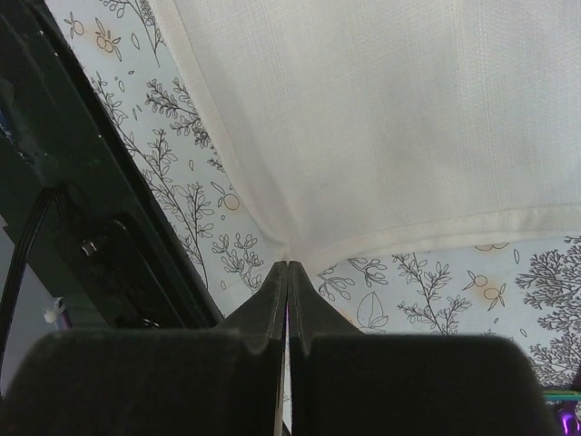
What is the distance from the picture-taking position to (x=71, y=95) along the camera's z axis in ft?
0.615

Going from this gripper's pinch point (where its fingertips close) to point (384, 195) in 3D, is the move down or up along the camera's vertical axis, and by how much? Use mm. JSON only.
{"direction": "up", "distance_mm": 31}

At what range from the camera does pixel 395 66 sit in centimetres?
13.7

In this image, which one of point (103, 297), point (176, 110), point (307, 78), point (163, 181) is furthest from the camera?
point (103, 297)

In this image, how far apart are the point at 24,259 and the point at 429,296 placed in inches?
8.73

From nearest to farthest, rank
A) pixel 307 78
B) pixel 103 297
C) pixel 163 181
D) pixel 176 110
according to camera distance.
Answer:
pixel 307 78
pixel 176 110
pixel 163 181
pixel 103 297

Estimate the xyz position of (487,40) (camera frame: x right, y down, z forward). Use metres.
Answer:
(0.070, -0.064, 0.125)

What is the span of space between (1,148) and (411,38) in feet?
0.785

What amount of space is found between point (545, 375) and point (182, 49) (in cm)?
24.1

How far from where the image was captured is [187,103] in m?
0.169

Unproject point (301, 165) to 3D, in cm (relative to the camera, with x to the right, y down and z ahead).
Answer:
(0.5, -2.6, 16.7)

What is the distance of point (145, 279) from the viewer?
0.234 meters

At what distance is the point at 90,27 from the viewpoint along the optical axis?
0.164m

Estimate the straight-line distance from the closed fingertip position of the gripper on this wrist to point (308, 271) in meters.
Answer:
0.047

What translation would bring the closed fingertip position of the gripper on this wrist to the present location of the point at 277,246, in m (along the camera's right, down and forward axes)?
(-0.006, -0.006, 0.044)

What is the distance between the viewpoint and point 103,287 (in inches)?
9.84

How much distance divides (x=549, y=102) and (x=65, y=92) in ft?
0.731

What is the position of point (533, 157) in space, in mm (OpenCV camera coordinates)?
(95, -25, 138)

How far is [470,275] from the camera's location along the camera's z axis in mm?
170

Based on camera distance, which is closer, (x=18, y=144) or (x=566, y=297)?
(x=566, y=297)

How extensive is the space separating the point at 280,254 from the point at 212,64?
10.0cm

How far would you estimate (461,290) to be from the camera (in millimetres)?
175

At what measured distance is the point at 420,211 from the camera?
162 mm

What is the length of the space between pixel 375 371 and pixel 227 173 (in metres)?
0.159

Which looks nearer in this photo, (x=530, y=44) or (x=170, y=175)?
(x=530, y=44)

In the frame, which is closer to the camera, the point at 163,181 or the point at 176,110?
the point at 176,110

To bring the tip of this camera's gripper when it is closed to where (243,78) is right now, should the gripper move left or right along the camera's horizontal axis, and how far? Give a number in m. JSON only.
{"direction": "left", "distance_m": 0.019}
